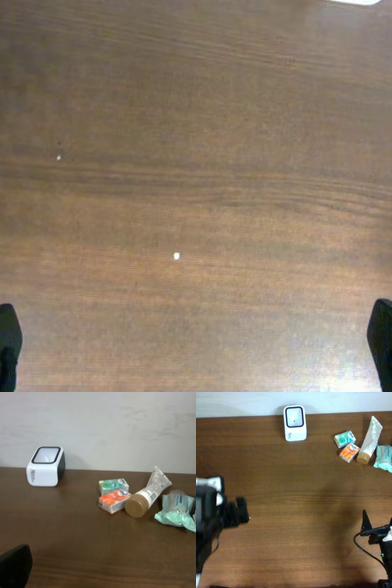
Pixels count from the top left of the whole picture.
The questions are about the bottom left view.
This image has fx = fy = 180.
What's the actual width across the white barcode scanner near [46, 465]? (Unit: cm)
11.3 cm.

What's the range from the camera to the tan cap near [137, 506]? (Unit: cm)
38.8 cm.

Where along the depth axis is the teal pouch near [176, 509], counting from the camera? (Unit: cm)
35.8 cm.

